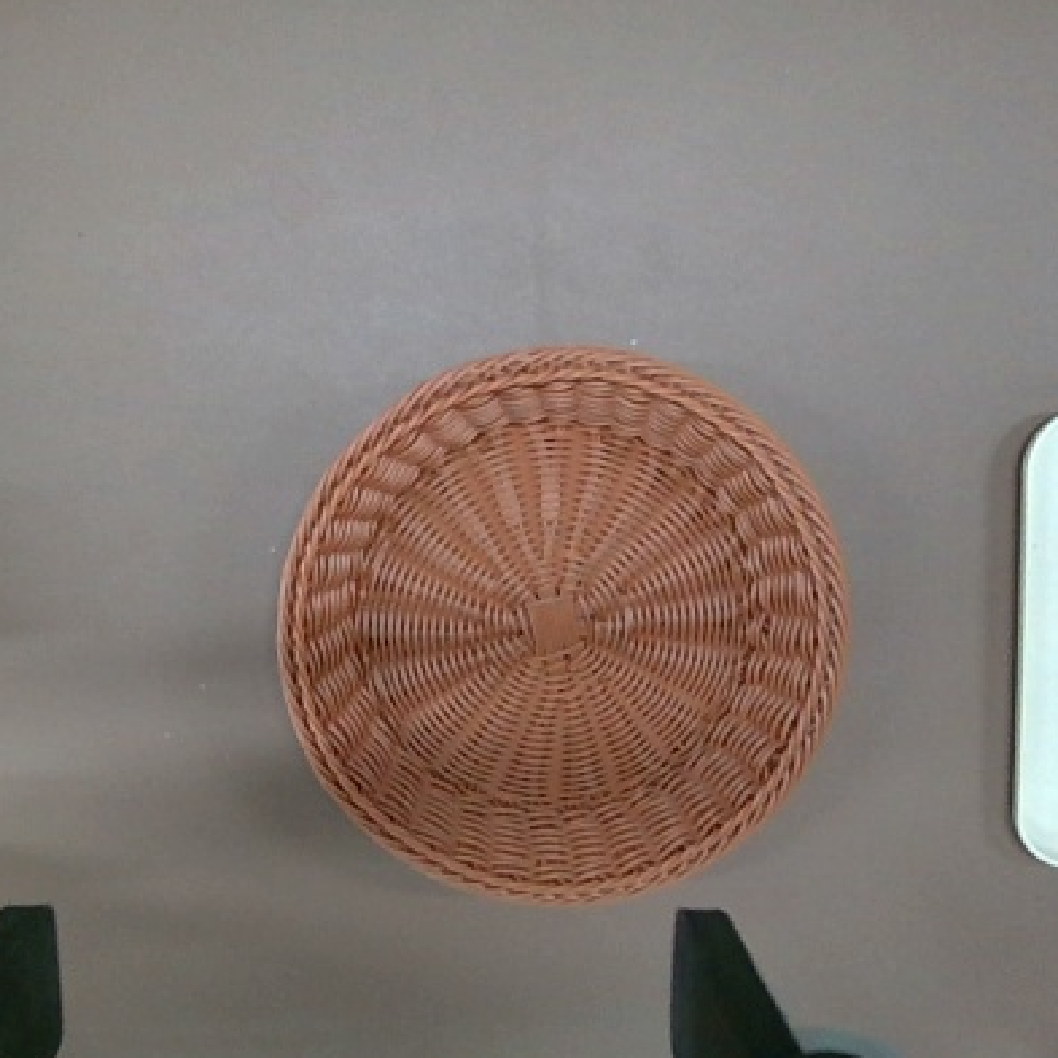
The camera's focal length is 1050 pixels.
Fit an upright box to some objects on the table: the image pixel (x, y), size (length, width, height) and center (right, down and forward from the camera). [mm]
1. round wicker basket: [561, 625]; [283, 282, 59]; [15, 53, 562] mm

